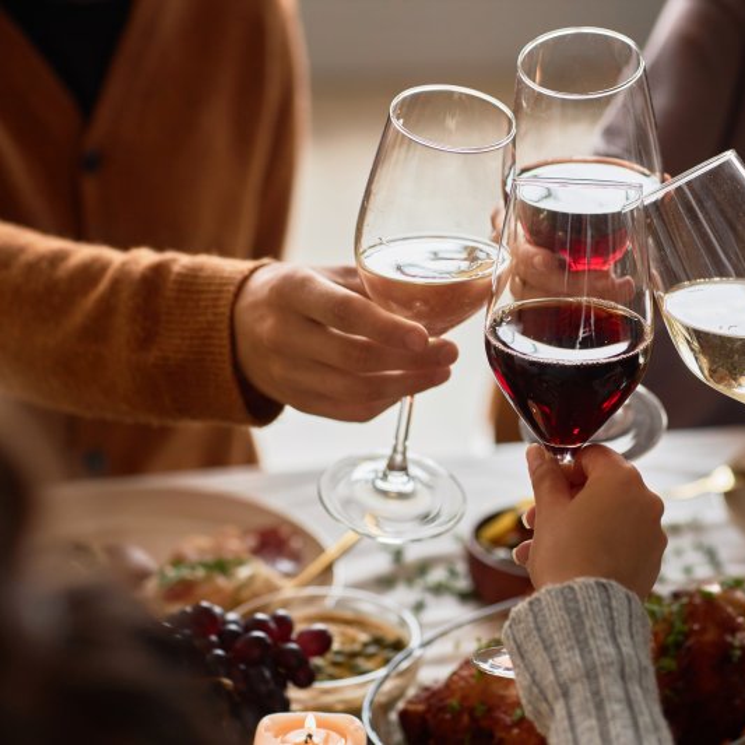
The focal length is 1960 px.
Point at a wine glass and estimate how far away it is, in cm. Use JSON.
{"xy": [566, 316], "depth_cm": 95.8}
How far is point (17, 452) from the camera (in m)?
0.774
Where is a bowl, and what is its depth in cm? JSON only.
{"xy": [491, 624], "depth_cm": 115.8}
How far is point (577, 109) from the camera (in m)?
1.085
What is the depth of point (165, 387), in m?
1.253
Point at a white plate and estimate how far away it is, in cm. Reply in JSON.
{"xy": [155, 517], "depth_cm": 137.0}
